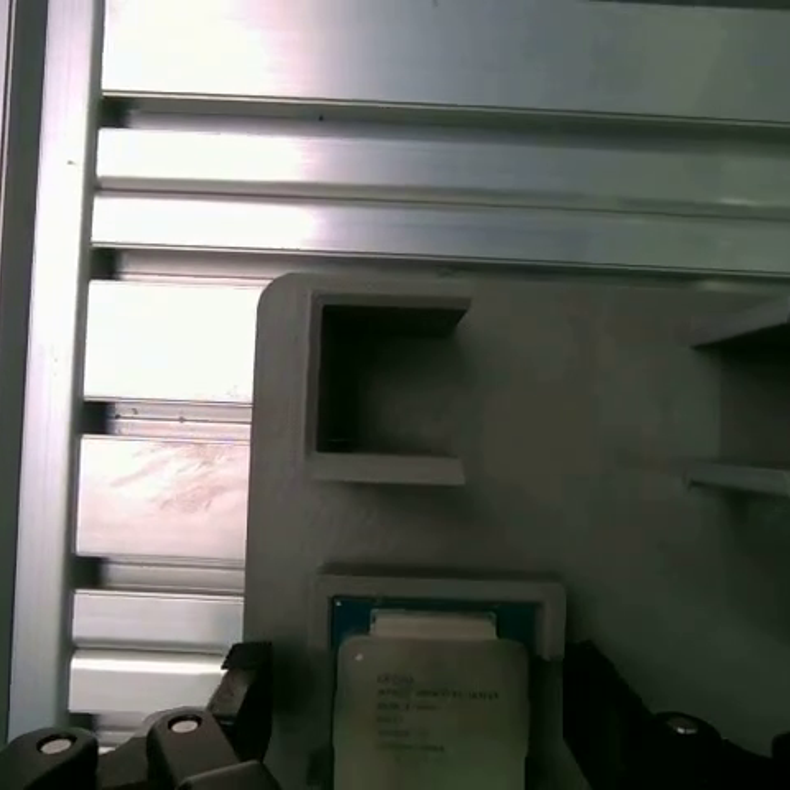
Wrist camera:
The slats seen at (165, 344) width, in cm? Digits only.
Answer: 3.0
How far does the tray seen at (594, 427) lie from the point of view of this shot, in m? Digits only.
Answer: 0.160
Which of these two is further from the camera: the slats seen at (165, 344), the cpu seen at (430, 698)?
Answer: slats
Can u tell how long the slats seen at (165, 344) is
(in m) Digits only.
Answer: 0.043
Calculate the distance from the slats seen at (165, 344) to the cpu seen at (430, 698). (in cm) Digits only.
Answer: 10.7
